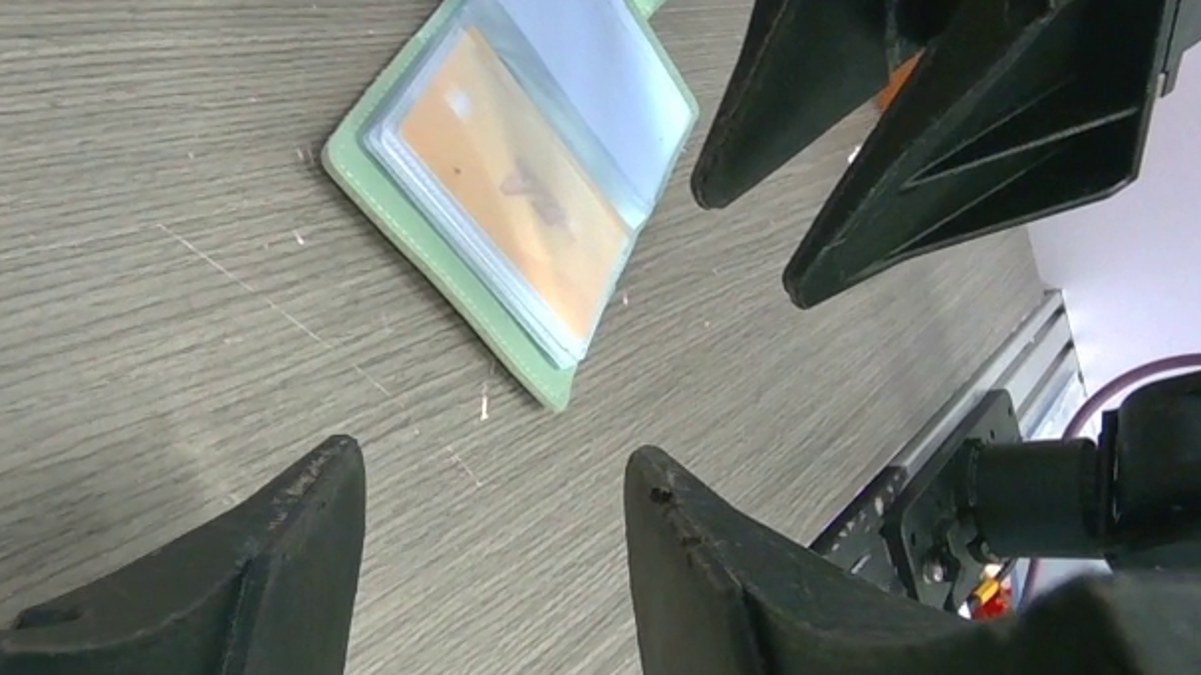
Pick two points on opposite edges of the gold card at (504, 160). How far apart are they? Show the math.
Physical size: about 8.6 cm
Edges: (433, 78), (610, 284)
Apparent size = sqrt((610 - 433)^2 + (284 - 78)^2) = 272 px
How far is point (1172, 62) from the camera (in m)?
0.186
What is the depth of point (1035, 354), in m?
0.623
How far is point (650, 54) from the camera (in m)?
0.318
